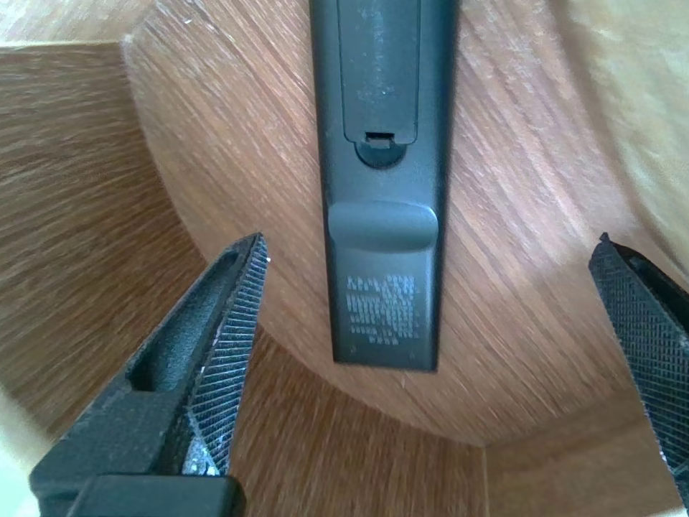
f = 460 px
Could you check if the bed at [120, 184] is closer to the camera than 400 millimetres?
not in this picture
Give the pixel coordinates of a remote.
[383, 143]
